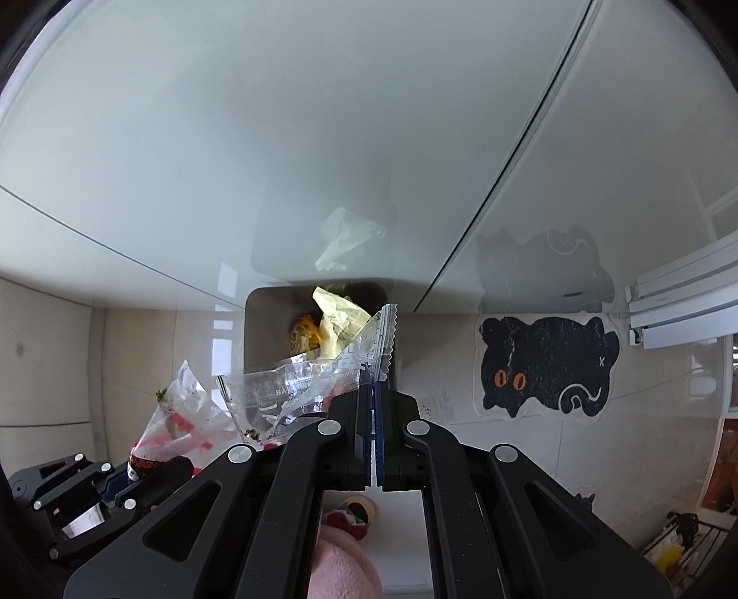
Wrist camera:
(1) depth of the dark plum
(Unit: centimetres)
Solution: I can't spot any dark plum.
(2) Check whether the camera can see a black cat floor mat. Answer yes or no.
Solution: Yes.
